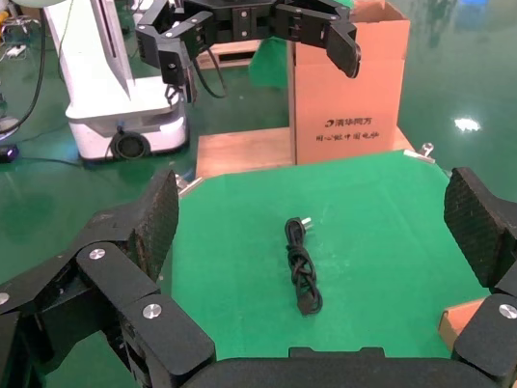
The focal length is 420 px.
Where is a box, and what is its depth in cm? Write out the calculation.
Location: (342, 107)
Edge pixels: (290, 83), (401, 79)
Apparent size = √((401 - 290)² + (83 - 79)²) = 111 px
True size ≈ 44.6 cm
Distance from the camera = focal length · true size / apparent size = 420 · 44.6 / 111 = 168.8 cm
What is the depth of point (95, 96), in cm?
222.0
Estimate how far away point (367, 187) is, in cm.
93.8
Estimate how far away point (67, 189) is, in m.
2.18
